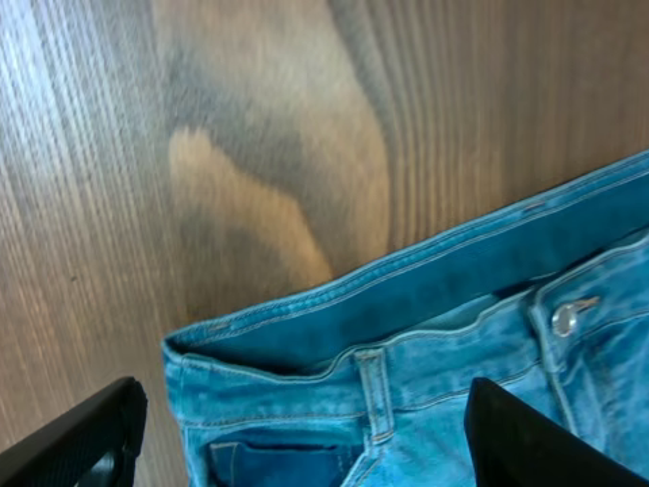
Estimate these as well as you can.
jaw tip to the denim distance: 4.7 inches
the waistband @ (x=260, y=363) distance from viewpoint: 8.5 inches
lateral move to align with the waistband: left 0.9 inches
